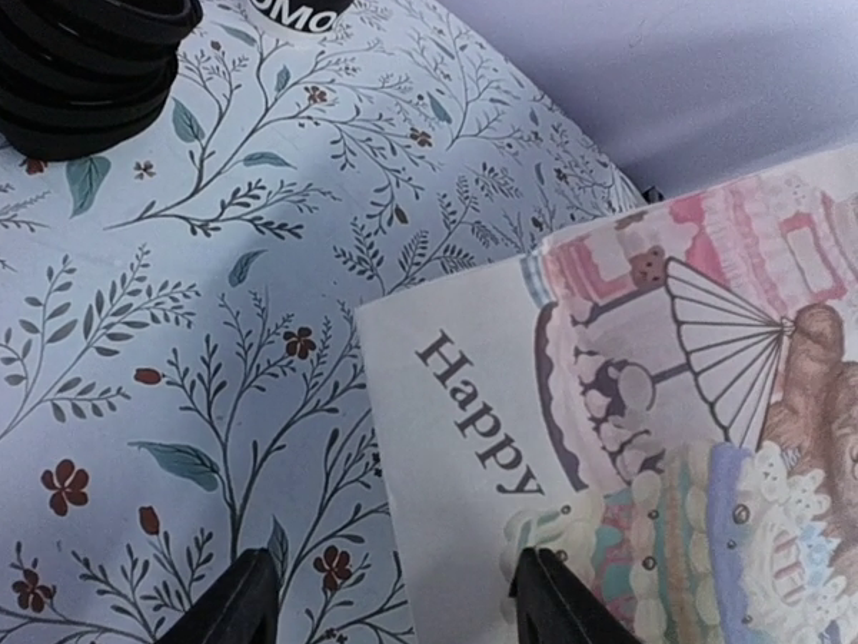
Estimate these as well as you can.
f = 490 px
<question>Left/right offset of the takeout coffee @ (312, 12) with respect to the end effector in centimetres? Roughly is fine. Just the number. Count right as positive.</question>
<answer>-5</answer>
<question>How far is the takeout coffee @ (312, 12) from where the picture was taken in centimetres? Roughly is fine. Just the number.</question>
<answer>25</answer>
